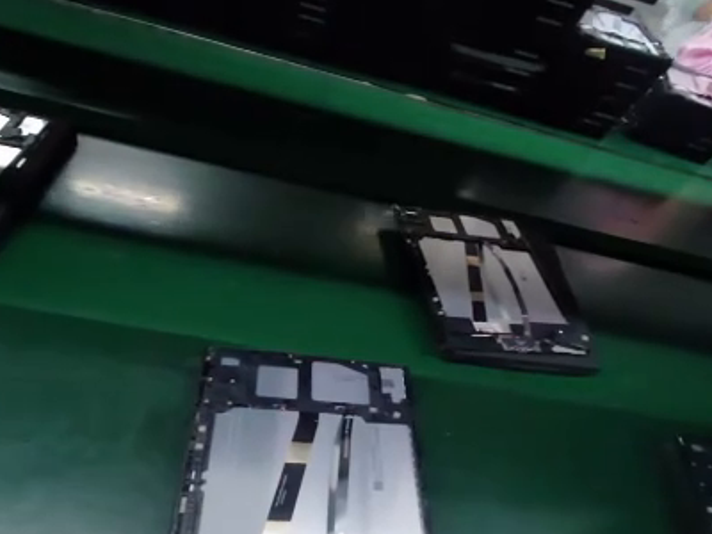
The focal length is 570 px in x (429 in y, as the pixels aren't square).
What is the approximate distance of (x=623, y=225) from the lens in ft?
3.62

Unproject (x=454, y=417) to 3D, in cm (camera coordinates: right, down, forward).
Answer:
(7.7, 15.5, 42.2)

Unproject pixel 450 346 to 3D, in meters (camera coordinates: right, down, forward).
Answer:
(0.080, 0.091, 0.475)

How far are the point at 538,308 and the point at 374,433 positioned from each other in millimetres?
257

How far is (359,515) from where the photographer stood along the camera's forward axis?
1.015ft

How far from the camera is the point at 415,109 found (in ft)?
2.98

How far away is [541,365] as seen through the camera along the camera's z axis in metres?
0.49

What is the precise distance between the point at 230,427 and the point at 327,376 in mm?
86

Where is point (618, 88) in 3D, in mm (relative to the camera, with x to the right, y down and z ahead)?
(393, -343, 944)

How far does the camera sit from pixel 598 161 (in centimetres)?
99.7

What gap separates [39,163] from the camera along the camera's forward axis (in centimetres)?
53.6

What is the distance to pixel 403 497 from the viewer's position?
329mm

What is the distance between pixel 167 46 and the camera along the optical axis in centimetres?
82.8

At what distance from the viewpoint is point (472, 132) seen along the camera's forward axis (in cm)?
91.9
